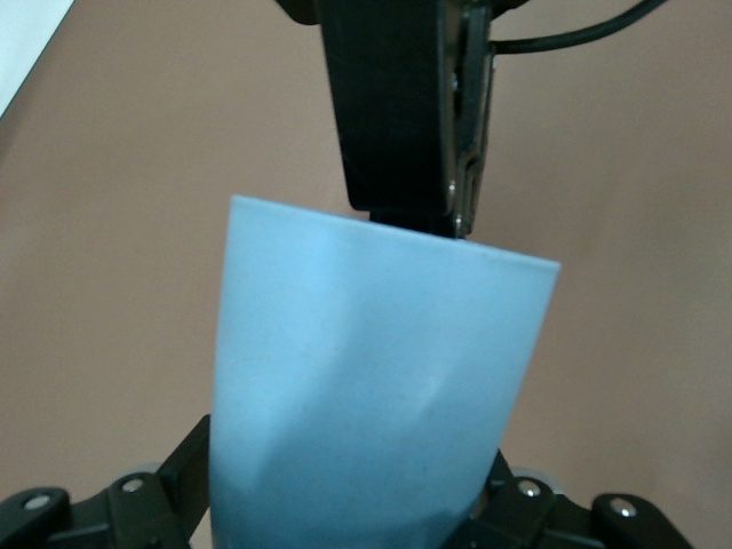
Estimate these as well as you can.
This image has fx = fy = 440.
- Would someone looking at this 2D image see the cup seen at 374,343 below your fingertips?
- No.
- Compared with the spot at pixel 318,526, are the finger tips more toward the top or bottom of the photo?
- The finger tips are closer to the top edge than the spot at pixel 318,526.
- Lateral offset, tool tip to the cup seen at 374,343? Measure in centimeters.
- My estimate is 1.1cm right.
